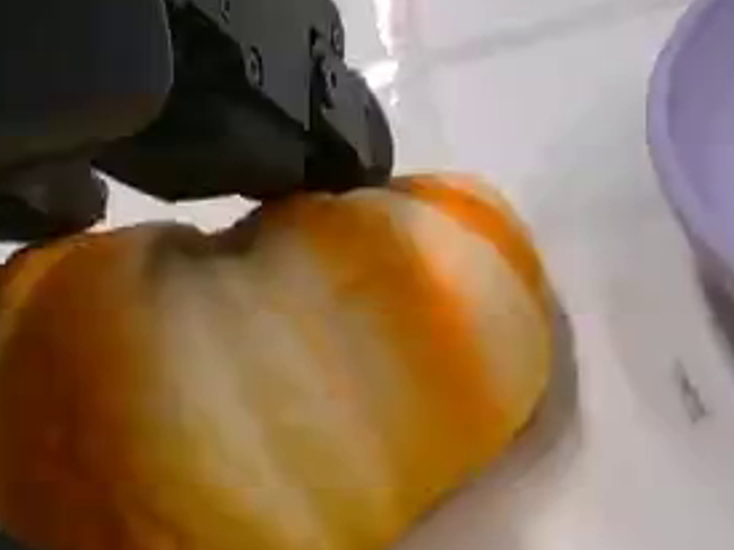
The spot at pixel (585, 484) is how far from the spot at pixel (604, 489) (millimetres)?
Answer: 3 mm.
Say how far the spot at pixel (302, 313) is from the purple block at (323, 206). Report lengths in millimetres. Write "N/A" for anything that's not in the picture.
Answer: N/A
